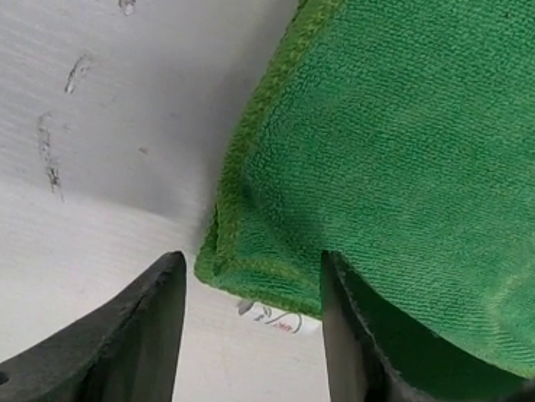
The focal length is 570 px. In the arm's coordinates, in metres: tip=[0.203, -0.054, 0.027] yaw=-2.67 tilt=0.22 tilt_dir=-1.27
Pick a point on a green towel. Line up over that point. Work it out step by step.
Green towel: at (493, 112)
Spot straight below the gripper: (254, 228)
Gap right in the image ~ 0.062 m
Gap up in the image ~ 0.035 m
Image right, in the arm's axes = (cos(yaw), sin(yaw)) = (cos(-2.67), sin(-2.67)) = (-0.891, -0.454)
Image up, in the arm's axes = (-sin(yaw), cos(yaw)) = (0.454, -0.891)
Move = gap right * image right + gap up * image up = 0.062 * (-0.891, -0.454) + 0.035 * (0.454, -0.891) = (-0.039, -0.059) m
Goal = tip + move = (0.203, -0.054) + (-0.039, -0.059) = (0.164, -0.113) m
Distance to move = sqrt((-0.039)**2 + (-0.059)**2) = 0.071 m
Lined up already (within 0.02 m)? 0.071 >= 0.02, so no
